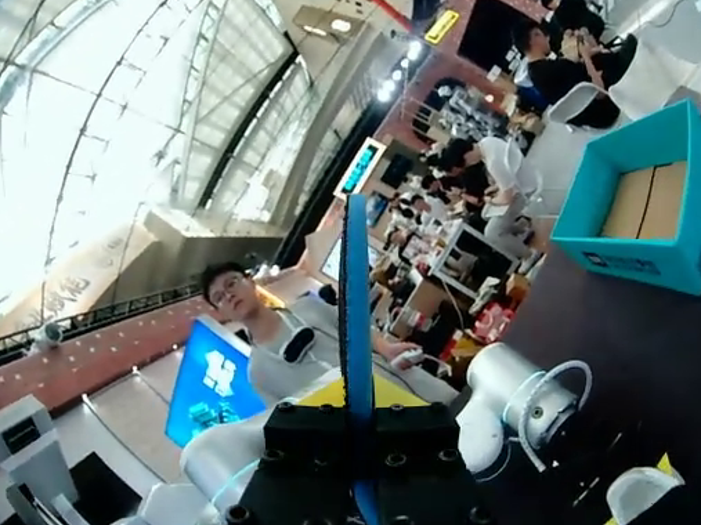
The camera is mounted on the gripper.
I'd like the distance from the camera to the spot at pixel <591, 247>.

Maybe 409 mm.

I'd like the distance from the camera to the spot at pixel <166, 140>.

Maybe 3924 mm.

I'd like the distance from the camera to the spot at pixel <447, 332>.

Maybe 2339 mm.

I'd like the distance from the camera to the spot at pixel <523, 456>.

Maybe 408 mm.

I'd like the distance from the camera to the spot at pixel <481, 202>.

Maybe 2574 mm.

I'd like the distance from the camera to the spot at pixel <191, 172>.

Maybe 4838 mm.

